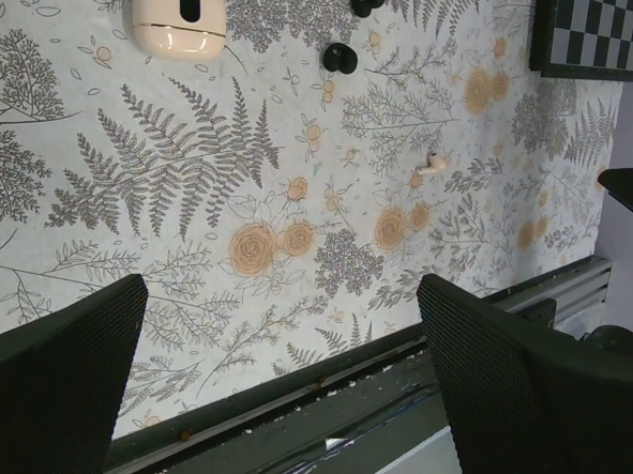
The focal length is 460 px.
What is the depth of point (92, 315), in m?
0.108
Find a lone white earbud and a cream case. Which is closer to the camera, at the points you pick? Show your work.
Lone white earbud: at (434, 161), depth ≈ 42.7 cm
Cream case: at (177, 14), depth ≈ 24.7 cm
Comparison: 24.7 < 42.7
Closer: cream case
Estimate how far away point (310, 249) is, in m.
0.369
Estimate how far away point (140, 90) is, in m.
0.267
